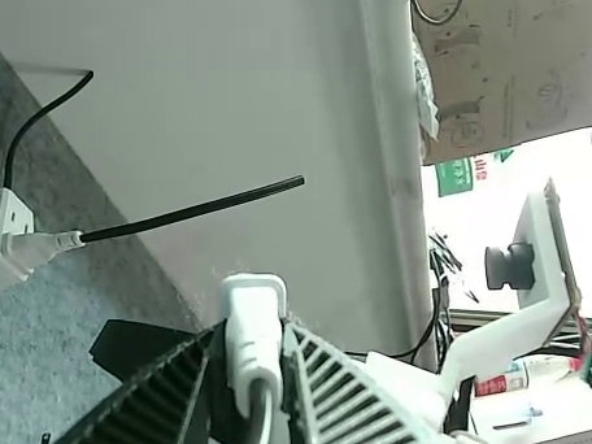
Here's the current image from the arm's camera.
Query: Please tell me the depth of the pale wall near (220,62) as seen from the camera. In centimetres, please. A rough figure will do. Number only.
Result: 44
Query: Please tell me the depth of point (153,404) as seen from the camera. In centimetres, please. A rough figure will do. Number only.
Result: 10
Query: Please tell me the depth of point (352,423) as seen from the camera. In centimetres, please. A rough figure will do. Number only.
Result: 9
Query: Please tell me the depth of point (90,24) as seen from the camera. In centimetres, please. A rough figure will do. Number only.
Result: 41
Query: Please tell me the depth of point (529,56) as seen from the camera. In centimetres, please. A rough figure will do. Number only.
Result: 58
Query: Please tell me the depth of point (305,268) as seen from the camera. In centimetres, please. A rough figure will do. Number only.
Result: 65
